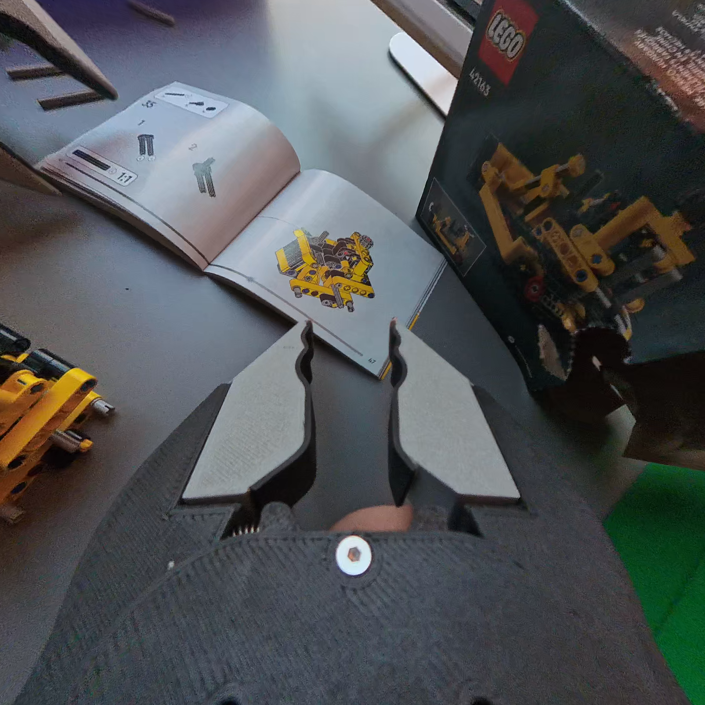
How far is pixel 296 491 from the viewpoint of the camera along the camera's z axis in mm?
72

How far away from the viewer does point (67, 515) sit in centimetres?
12.5

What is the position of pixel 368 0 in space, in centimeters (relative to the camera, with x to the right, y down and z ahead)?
(1.5, -34.8, 29.2)

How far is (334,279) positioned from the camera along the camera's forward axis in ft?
0.561

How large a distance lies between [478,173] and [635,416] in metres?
0.162

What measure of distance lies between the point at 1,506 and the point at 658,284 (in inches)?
10.02

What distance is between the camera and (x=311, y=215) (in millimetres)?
184

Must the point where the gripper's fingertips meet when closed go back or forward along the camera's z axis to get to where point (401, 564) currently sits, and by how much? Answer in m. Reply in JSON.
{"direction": "back", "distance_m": 0.104}

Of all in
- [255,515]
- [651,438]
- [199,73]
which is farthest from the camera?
[199,73]

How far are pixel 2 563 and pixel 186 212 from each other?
0.174 meters

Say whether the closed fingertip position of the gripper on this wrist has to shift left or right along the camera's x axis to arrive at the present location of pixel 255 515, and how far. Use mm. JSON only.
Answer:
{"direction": "left", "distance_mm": 21}

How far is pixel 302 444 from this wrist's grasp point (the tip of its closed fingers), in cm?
8.8

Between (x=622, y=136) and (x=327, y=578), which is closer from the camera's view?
(x=327, y=578)

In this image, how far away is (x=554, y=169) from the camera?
0.110m

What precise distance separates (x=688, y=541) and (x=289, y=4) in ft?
1.511

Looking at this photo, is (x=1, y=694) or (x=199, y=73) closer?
(x=1, y=694)

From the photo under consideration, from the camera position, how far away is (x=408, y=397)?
89 mm

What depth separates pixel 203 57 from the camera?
9.05 inches

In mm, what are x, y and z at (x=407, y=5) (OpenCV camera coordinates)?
(31, -198, 169)

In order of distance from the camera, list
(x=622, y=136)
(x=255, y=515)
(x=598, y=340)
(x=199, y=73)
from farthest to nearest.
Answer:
(x=199, y=73)
(x=598, y=340)
(x=622, y=136)
(x=255, y=515)

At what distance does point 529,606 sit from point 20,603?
0.179 metres

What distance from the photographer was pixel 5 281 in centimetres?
15.3

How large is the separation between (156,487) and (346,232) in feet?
0.530

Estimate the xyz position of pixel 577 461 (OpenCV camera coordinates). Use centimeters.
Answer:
(12.8, 6.2, 16.8)

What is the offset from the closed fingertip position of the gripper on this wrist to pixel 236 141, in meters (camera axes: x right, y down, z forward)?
(-0.071, -0.116, 0.029)

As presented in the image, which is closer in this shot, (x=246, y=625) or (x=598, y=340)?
(x=246, y=625)

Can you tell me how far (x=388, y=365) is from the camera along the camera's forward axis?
6.64 inches
